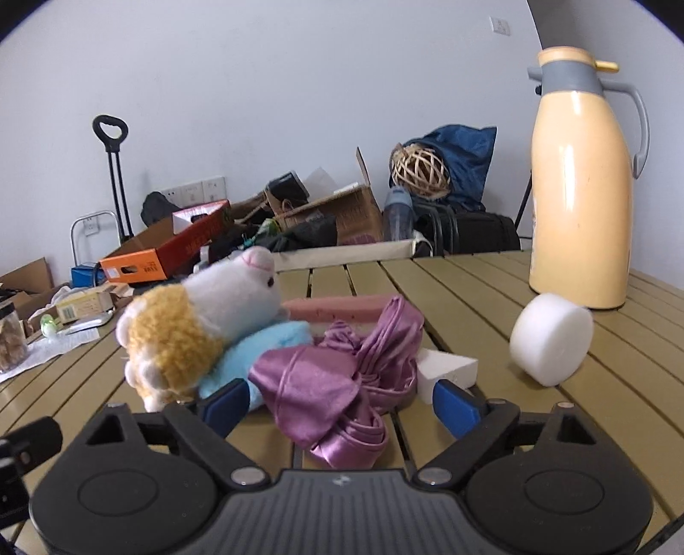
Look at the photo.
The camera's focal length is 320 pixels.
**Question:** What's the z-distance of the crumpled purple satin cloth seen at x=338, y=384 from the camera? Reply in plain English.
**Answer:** It's 5.2 in away.

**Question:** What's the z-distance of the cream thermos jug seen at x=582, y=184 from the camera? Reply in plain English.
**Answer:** It's 9.7 in away.

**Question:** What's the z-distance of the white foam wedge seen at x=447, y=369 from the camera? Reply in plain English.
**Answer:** It's 7.8 in away.

